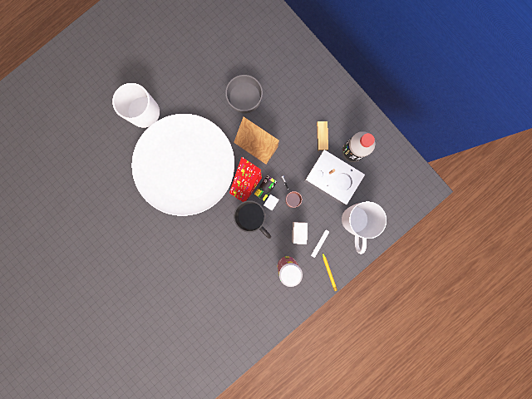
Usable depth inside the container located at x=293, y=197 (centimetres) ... 3.7 centimetres
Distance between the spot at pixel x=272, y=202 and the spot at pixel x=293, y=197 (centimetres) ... 6.1 centimetres
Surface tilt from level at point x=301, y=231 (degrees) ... 0 degrees
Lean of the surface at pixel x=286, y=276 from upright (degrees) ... 89 degrees
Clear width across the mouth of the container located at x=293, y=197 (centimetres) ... 3.9 centimetres
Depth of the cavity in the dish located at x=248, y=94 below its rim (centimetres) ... 3.2 centimetres
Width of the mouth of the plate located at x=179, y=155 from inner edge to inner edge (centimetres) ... 26.9 centimetres
